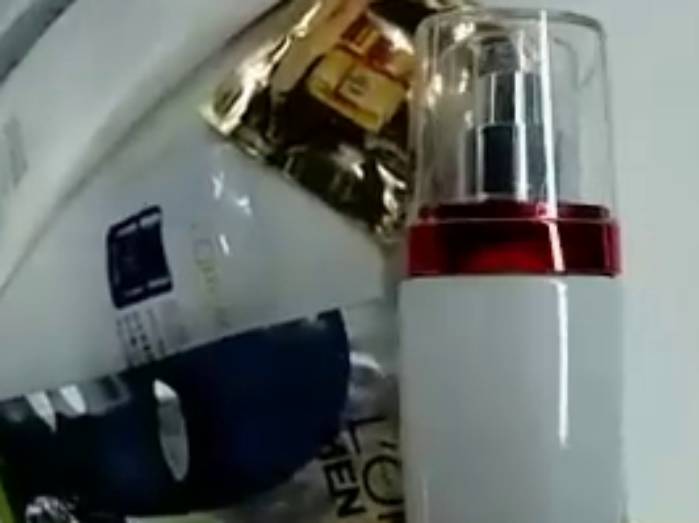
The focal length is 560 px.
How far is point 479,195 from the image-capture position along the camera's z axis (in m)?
0.09

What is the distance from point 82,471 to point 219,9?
0.13 meters

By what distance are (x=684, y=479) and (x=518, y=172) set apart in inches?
3.38

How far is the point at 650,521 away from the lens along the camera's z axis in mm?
107

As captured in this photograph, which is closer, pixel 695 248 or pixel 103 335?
pixel 695 248

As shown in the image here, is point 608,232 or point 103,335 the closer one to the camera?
point 608,232

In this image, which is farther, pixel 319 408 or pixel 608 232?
pixel 319 408

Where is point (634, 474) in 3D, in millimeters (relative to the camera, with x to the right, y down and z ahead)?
(64, 50, 110)

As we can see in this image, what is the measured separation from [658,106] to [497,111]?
0.192 feet

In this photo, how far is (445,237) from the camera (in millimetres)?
88

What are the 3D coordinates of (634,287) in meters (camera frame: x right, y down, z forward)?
(0.064, 0.006, 0.114)

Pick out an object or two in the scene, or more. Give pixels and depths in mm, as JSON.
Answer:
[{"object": "blue label", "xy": [143, 258], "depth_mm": 144}, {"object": "dark blue packet", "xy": [224, 421], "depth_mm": 130}, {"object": "white pump bottle", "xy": [505, 448], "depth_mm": 79}, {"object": "gold sachet", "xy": [329, 53], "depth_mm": 135}]

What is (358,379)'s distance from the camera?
125 mm

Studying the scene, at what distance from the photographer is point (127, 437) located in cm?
13.7

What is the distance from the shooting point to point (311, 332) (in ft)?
0.42

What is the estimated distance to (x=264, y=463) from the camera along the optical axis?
0.419 feet

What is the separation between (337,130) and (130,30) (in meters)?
0.07

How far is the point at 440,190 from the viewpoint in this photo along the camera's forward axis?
0.09m
